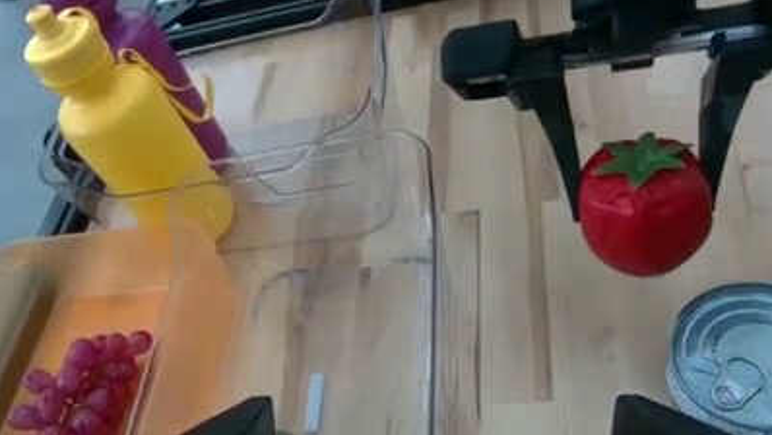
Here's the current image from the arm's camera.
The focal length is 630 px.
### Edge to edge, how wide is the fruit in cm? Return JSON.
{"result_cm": 6.0}

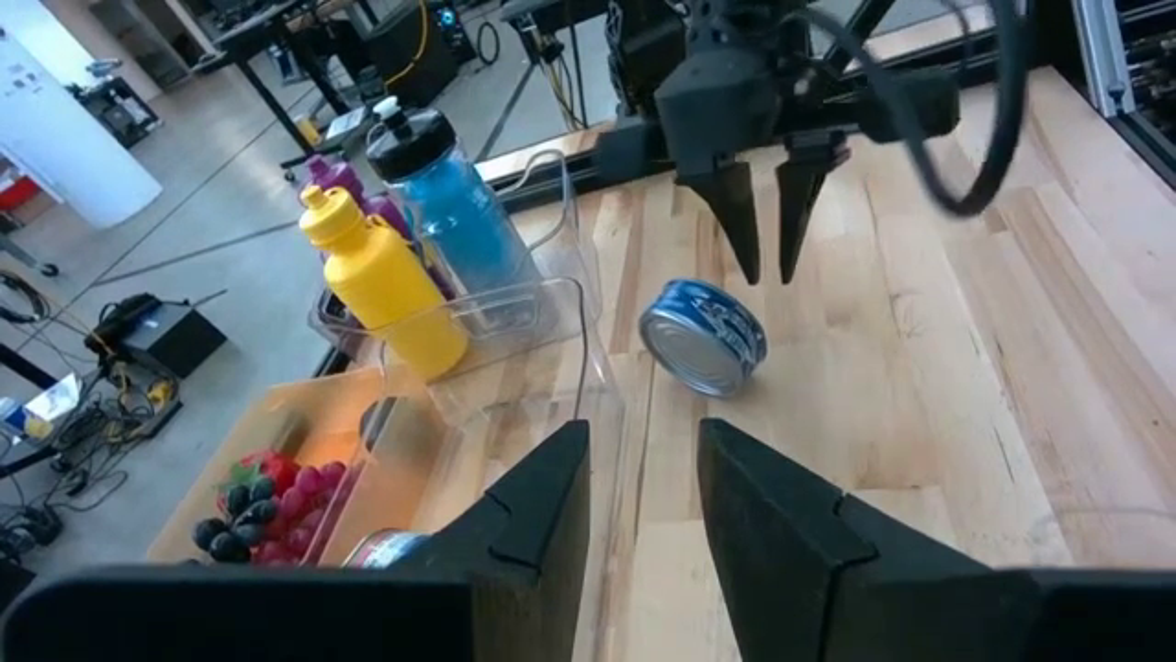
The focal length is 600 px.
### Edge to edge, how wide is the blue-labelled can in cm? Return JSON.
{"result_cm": 7.8}

